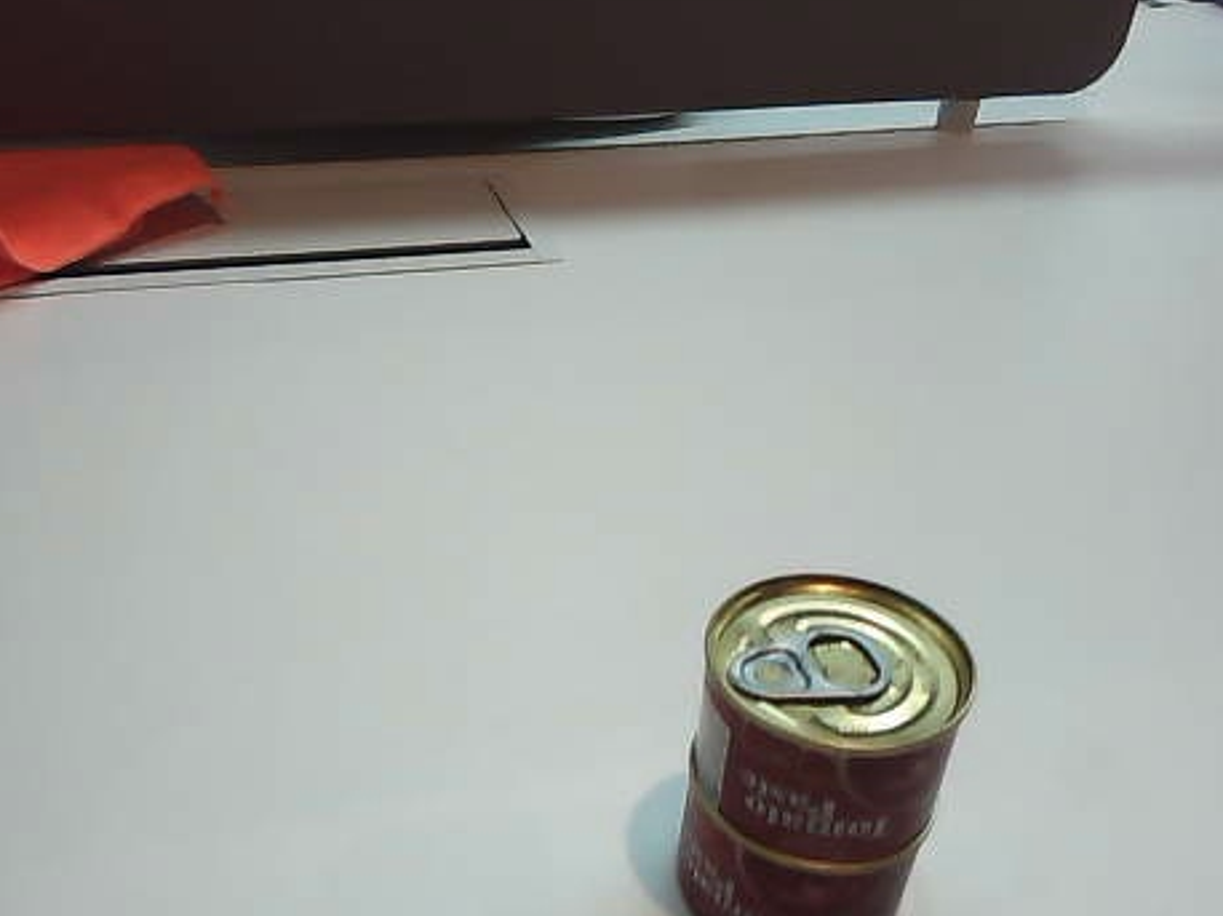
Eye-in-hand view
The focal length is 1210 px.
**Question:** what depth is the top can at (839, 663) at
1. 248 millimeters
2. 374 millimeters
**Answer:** 1

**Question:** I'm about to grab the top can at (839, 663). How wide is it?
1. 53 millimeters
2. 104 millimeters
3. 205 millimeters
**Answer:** 1

